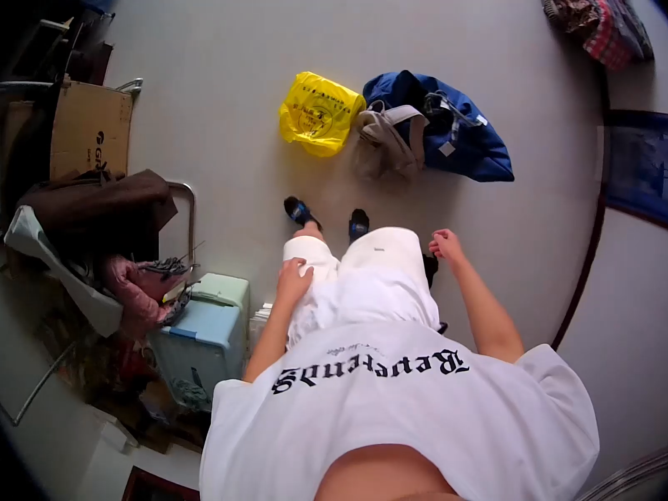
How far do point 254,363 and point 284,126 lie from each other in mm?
1132

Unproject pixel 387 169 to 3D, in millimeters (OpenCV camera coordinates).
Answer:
(278, -428, 1278)

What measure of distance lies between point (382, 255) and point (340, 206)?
778 mm

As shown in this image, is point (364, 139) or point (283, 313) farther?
point (364, 139)

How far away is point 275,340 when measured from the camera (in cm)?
49.1

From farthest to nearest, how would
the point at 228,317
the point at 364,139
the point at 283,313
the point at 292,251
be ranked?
the point at 364,139 > the point at 228,317 > the point at 292,251 > the point at 283,313

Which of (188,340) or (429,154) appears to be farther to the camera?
(429,154)

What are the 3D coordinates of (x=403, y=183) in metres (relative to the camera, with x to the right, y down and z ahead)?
(0.363, -0.358, 1.295)

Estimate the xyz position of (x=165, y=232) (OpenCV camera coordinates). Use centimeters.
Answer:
(-88.9, -9.2, 113.4)

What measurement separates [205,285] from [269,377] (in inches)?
42.71

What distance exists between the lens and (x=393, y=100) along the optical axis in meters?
1.014

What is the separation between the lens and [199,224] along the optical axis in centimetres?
144.6

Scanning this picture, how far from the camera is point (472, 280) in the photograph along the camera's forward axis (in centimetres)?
49.2

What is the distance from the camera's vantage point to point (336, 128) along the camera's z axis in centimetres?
118.8

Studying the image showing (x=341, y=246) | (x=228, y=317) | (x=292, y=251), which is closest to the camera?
(x=292, y=251)

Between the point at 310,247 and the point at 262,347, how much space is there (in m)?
0.423

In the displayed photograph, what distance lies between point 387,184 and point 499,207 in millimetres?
1276

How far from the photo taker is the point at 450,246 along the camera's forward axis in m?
0.621

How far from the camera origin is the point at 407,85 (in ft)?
3.180

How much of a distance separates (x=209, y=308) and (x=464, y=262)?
1110 mm

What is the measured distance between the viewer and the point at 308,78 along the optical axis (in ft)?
3.645

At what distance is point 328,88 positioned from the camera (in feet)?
3.738

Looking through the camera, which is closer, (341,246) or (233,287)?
(233,287)
